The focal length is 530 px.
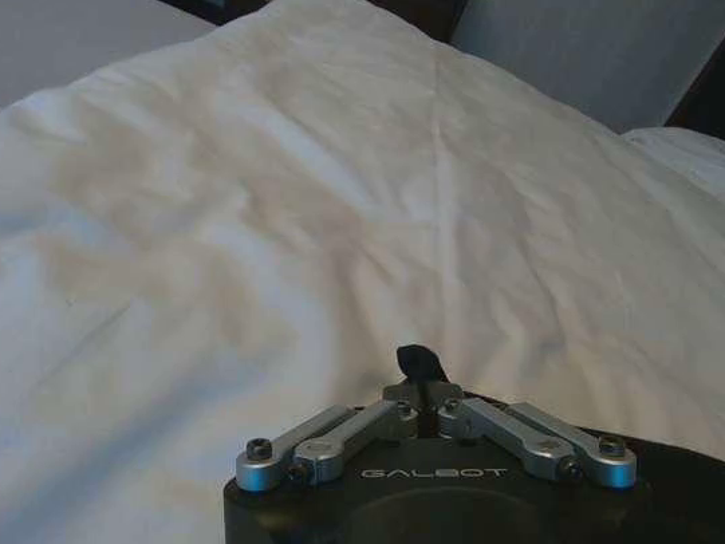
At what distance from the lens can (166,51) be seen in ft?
1.623

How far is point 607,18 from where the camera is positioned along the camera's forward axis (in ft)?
10.016

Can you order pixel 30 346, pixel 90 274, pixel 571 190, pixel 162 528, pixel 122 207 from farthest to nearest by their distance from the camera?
pixel 571 190
pixel 122 207
pixel 90 274
pixel 30 346
pixel 162 528

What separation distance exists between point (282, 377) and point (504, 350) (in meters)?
0.130

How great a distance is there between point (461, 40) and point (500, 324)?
128.10 inches

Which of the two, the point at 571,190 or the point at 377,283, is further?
the point at 571,190

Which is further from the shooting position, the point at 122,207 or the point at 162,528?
the point at 122,207

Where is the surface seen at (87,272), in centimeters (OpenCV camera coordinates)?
(-11.2, 0.0, 22.0)

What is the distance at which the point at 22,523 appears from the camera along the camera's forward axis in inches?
5.79

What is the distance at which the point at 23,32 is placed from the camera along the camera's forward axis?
84.8cm

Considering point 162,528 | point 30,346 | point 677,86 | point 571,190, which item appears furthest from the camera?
point 677,86

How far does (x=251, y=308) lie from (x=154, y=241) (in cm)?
5.7

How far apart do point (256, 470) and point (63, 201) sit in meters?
0.184

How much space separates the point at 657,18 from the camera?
3034 mm

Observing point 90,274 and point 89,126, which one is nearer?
point 90,274

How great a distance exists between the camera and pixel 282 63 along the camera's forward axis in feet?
1.971

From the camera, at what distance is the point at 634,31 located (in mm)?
3081

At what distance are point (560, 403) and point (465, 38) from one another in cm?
330.0

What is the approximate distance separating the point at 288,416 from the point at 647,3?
11.996ft

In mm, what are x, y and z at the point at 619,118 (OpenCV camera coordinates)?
(1675, -1000, 3347)

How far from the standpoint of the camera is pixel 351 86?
2.049 ft

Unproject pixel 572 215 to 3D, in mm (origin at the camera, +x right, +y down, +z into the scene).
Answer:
(222, -60, 548)

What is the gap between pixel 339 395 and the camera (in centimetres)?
21.7
